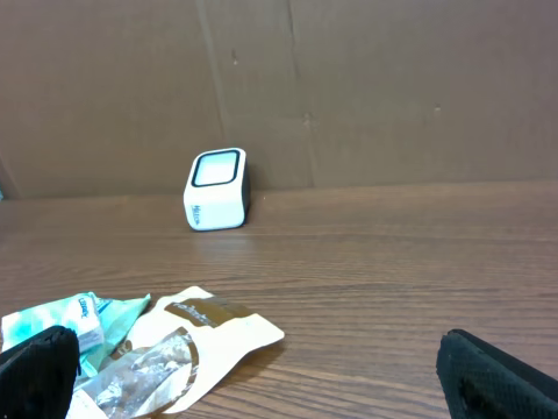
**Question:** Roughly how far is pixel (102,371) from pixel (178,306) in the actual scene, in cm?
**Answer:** 8.9 centimeters

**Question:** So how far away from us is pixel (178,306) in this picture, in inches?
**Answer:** 14.8 inches

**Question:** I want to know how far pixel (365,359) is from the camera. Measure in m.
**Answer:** 0.315 meters

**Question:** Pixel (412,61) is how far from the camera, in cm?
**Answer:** 53.0 centimeters

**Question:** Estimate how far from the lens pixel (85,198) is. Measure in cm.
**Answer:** 80.8 centimeters

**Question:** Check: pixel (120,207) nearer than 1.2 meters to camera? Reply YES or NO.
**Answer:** YES

